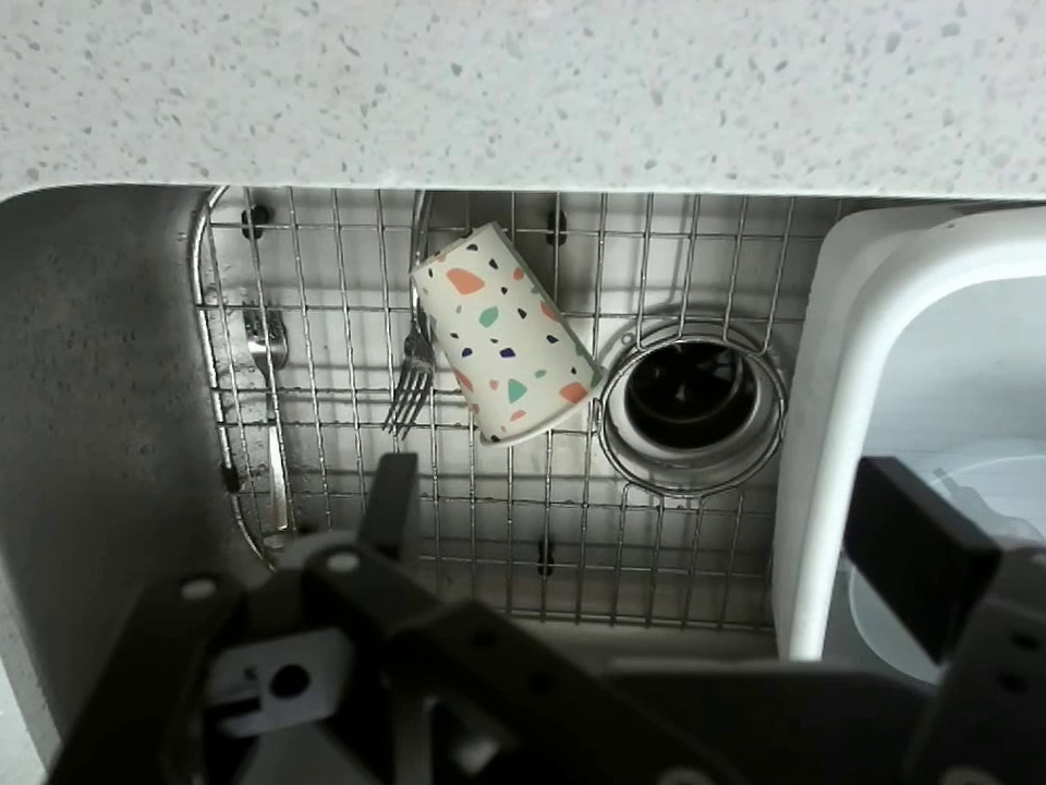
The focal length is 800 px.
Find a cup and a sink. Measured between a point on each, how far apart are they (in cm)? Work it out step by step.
Cup: at (507, 338), depth ≈ 43.6 cm
Sink: at (88, 360), depth ≈ 44.2 cm
Offset across the image ≈ 23.1 cm
Depth offset = 44.2 − 43.6 = 0.6 cm
Distance = √(offset across the image² + depth offset²) = √(23.1² + 0.6²) = 23.1 cm
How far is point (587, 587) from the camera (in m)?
0.620
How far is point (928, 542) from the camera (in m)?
0.132
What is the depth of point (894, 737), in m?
0.085
